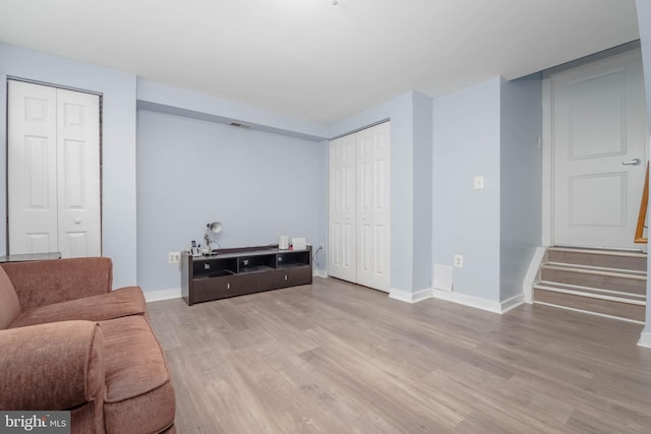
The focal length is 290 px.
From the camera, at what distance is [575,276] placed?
2.89 m

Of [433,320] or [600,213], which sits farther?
[600,213]

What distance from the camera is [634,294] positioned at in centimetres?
257

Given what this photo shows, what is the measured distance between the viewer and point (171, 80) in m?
2.89

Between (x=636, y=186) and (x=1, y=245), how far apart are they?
576 centimetres

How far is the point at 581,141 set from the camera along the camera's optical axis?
3268mm

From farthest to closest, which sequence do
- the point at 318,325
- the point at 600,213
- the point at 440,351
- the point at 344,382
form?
the point at 600,213, the point at 318,325, the point at 440,351, the point at 344,382

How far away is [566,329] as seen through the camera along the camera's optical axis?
7.64 feet

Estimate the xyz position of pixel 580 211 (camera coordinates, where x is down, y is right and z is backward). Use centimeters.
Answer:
(-6, 289, -326)

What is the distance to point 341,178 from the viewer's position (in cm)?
414

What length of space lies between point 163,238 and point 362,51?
110 inches

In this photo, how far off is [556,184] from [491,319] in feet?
6.52

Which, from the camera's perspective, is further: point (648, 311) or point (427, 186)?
point (427, 186)

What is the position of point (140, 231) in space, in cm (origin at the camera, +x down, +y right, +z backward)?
(15, -198, -307)

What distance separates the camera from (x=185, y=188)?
3.35 m

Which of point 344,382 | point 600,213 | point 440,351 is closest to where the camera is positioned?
point 344,382

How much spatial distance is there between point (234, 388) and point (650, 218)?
307cm

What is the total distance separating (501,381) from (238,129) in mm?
3628

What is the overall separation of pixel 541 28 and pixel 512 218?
5.50 feet

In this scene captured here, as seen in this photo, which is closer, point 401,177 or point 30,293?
point 30,293

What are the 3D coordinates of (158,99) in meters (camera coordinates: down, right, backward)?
(-1.20, -1.70, -2.92)

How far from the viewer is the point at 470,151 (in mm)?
3010

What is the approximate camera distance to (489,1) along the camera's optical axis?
1793mm
